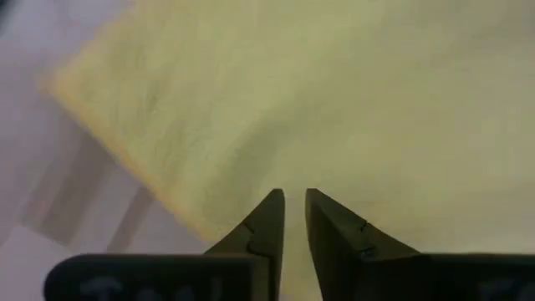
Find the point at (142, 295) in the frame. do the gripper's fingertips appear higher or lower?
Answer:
Higher.
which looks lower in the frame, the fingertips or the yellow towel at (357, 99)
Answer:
The fingertips.
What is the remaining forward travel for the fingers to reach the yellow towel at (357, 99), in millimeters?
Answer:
31 mm.
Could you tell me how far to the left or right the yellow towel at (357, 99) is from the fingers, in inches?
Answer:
1.2 in to the right.
